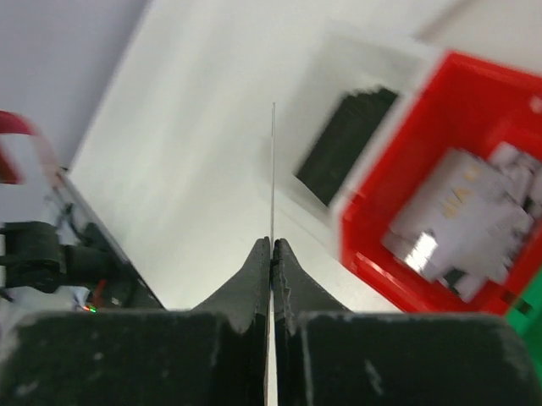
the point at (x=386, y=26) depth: 0.378 m
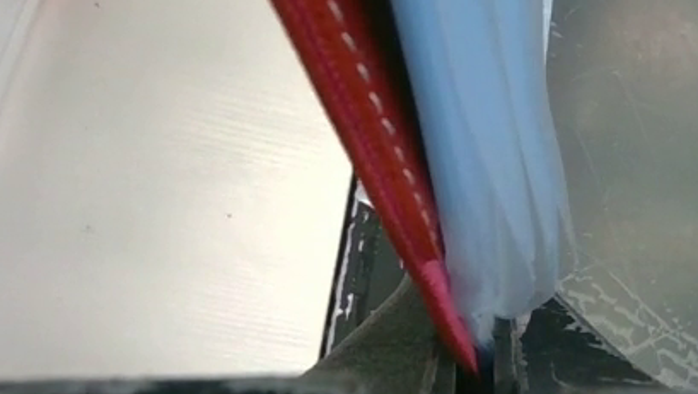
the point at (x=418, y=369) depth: 0.083 m
